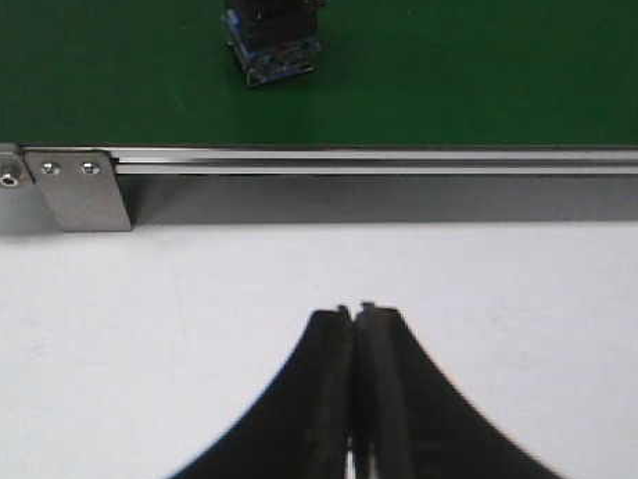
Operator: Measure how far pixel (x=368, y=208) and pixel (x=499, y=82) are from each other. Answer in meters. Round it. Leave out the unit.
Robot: 0.10
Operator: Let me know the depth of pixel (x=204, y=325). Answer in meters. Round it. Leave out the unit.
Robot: 0.33
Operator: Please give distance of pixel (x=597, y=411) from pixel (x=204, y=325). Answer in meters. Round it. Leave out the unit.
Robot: 0.19
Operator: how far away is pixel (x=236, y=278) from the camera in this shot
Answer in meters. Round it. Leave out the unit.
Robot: 0.34
